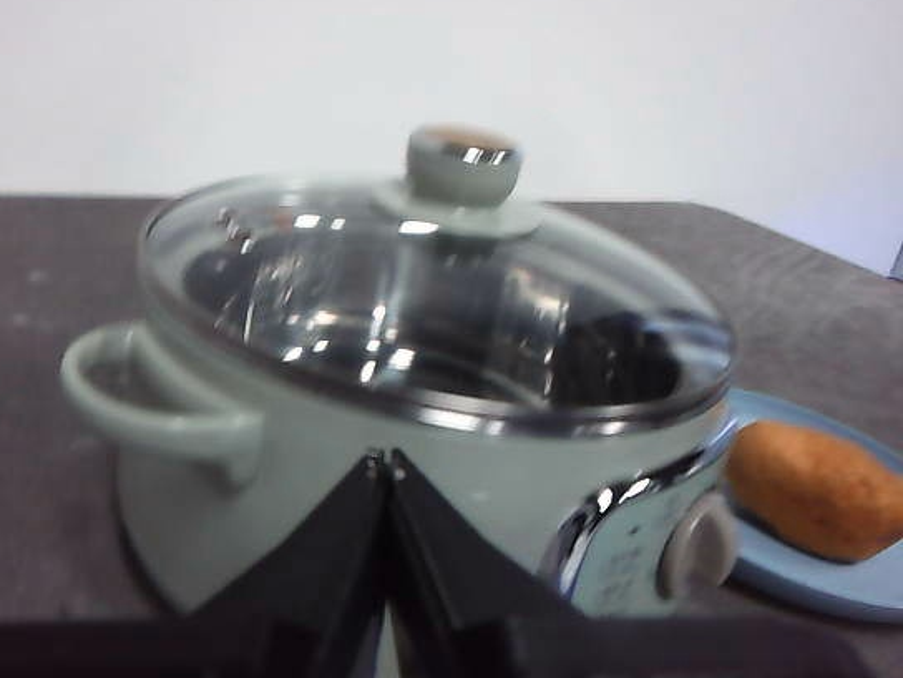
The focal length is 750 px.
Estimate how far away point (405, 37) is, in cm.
84.1
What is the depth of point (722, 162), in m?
1.171
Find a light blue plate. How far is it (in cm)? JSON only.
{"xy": [863, 590], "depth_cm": 38.4}
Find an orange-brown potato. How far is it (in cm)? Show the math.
Location: (809, 482)
Edge pixels: (798, 546), (835, 438)
Size in pixels = √((835 − 798)² + (546 − 438)²) = 114 px
Actual size ≈ 6.1 cm
Distance = focal length × actual size ÷ size in pixels = 750 × 6.1 ÷ 114 = 40.1 cm
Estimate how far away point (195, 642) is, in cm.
5.6
